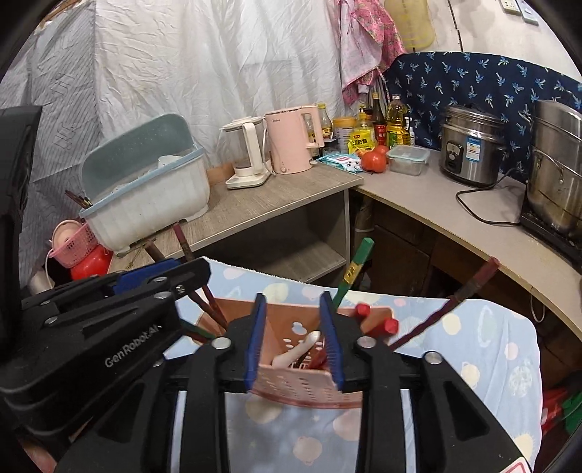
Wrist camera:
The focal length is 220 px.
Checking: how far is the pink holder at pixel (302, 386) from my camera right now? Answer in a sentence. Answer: As far as I can tell, the pink holder at pixel (302, 386) is 187 mm from the camera.
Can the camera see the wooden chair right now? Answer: no
